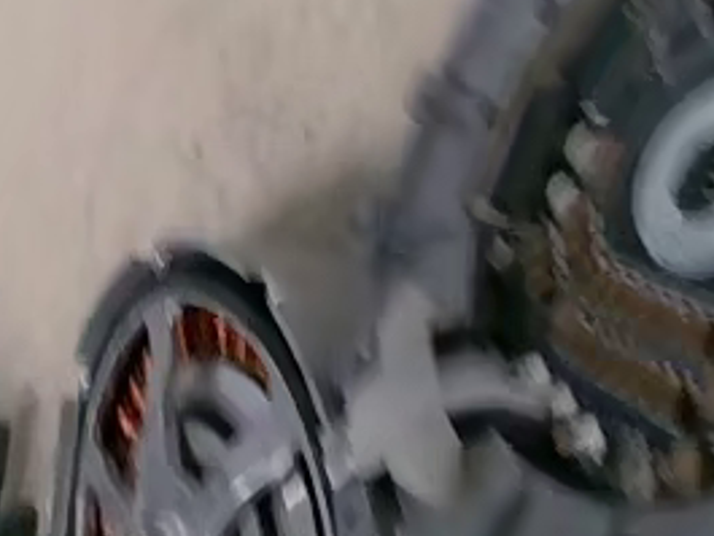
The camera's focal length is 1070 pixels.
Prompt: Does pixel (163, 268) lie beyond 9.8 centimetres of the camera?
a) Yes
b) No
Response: a

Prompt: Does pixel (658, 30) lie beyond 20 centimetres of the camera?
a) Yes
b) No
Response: b

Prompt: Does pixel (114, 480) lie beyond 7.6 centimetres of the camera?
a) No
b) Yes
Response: b

